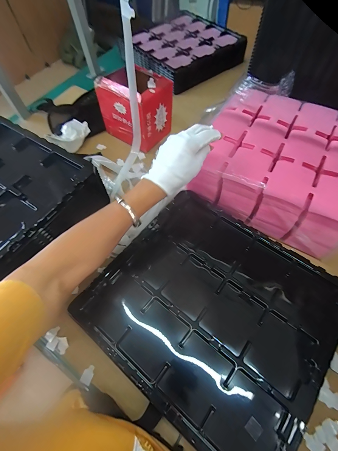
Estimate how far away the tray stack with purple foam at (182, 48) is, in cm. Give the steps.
Edge pixels: (133, 35), (246, 42)
Actual span ≈ 41.5 cm
Span in the image = √((246 - 133)² + (42 - 35)²) = 113 px
Focal length ≈ 220 px
Distance = focal length × actual span / span in the image = 220 × 41.5 / 113 = 80.8 cm
